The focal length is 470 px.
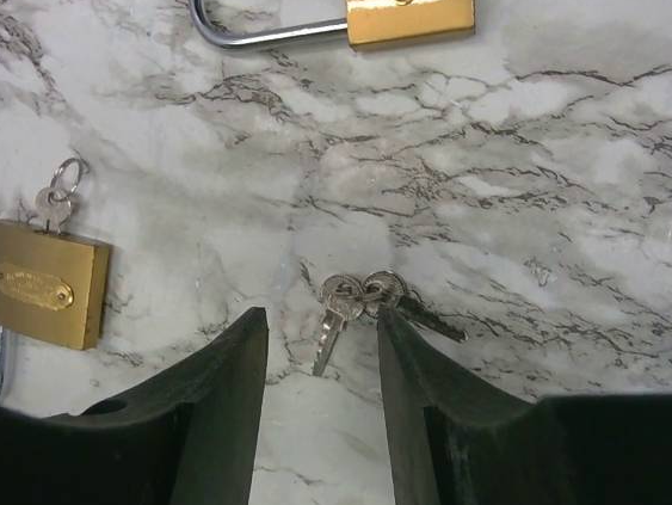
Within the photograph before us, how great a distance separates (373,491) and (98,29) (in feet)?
0.79

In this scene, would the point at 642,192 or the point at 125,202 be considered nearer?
the point at 642,192

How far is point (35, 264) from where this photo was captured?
0.717 ft

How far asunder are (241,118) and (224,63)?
0.082ft

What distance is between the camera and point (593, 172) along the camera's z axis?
0.16 meters

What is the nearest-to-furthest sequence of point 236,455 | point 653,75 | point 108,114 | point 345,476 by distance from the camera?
point 236,455 → point 653,75 → point 345,476 → point 108,114

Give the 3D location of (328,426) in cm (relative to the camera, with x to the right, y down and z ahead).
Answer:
(-0.3, 7.4, 19.7)

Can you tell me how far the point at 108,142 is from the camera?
0.22m

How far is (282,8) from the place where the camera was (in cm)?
19.2

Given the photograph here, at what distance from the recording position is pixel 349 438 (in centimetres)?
19.5

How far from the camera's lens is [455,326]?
17.9 cm

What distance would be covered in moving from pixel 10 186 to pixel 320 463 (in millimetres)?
209

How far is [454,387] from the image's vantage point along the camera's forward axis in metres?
0.08

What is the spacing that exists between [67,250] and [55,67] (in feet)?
0.30

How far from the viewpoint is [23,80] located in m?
0.24

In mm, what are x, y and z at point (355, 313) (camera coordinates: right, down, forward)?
(8, 25, 190)

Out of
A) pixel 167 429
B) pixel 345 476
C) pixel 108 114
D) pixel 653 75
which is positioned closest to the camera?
pixel 167 429

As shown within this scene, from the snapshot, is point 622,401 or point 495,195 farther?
point 495,195

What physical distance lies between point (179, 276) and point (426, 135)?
0.410 ft

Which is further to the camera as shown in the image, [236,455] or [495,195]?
[495,195]

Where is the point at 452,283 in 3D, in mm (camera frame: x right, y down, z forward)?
(45, 12, 178)

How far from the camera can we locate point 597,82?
0.523 feet

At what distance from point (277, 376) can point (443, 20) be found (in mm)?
153
